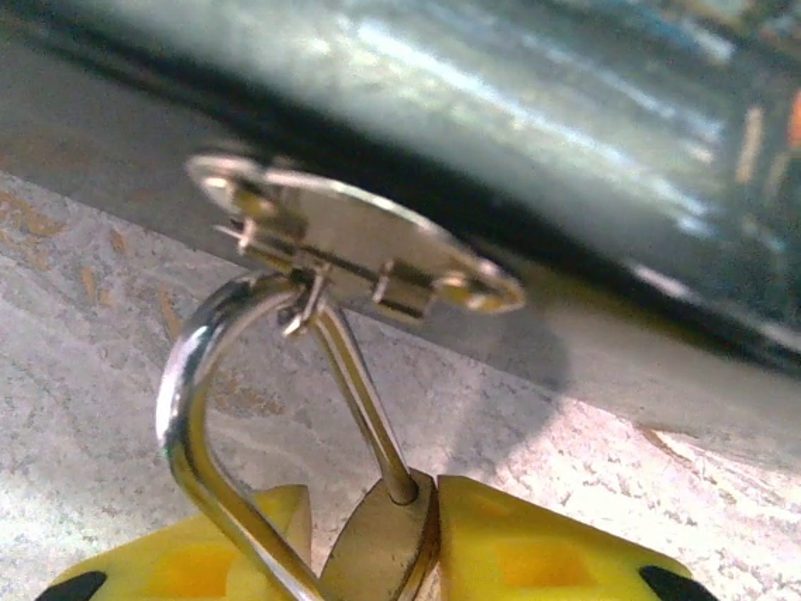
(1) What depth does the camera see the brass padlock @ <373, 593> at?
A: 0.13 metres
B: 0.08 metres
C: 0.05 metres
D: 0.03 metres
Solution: B
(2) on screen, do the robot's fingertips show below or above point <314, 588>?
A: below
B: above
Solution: B
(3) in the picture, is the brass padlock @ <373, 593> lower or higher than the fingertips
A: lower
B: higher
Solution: A
